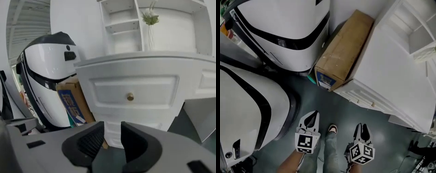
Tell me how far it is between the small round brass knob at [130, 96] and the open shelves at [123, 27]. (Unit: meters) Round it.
~0.61 meters
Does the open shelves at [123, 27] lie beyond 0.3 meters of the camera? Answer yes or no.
Yes
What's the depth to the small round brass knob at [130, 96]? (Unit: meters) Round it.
~0.19 meters
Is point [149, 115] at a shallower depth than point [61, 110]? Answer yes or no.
Yes
